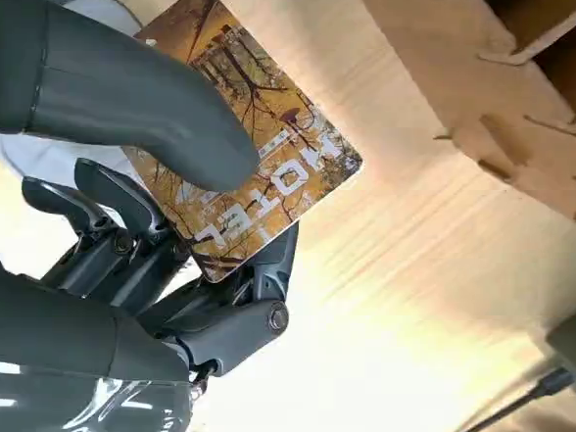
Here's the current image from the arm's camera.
Q: Range to pixel x=454, y=252, in cm? No need to be exact.
A: Approximately 29 cm.
Q: Camera-wise, pixel x=319, y=35 or pixel x=368, y=258, which is closer?
A: Pixel x=319, y=35.
Q: Tell me if pixel x=541, y=298 is farther away than pixel x=419, y=164.
A: Yes.
